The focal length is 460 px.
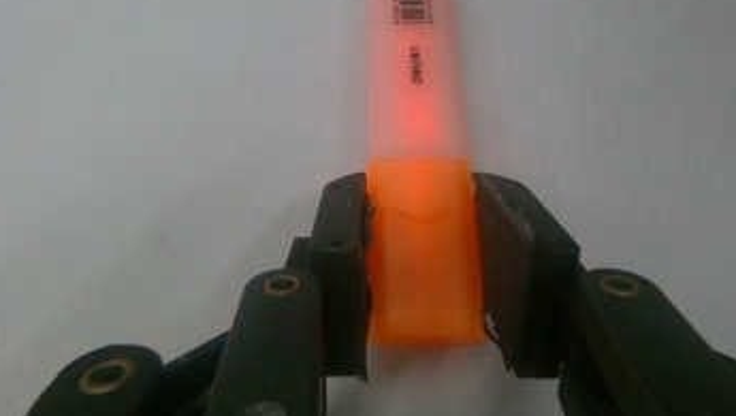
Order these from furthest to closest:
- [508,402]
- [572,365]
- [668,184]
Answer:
[668,184], [508,402], [572,365]

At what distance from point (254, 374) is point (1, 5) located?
0.175 m

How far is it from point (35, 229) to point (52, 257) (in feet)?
0.034

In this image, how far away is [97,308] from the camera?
0.109 metres

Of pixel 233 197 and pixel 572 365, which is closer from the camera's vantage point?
pixel 572 365

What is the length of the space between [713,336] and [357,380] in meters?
0.078

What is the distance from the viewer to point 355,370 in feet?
0.256

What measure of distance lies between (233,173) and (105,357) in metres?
0.068

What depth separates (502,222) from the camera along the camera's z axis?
79 millimetres

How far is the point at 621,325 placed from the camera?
0.200ft

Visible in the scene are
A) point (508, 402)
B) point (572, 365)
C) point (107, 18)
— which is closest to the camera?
point (572, 365)

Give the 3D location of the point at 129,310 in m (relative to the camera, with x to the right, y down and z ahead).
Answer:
(-0.056, 0.024, 0.108)

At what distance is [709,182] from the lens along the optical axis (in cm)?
11.6

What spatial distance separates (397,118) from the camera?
95 mm

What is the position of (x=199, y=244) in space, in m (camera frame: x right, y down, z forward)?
(-0.042, 0.009, 0.115)

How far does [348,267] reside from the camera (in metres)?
0.073

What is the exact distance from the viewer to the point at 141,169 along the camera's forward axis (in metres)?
0.125

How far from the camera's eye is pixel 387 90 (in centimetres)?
9.9

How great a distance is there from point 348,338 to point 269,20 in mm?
112

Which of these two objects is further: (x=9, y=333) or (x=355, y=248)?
(x=9, y=333)

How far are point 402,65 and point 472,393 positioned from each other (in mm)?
72

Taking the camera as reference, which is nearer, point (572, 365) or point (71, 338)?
point (572, 365)

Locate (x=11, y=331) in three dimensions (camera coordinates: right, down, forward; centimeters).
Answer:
(-8.2, 2.9, 10.7)
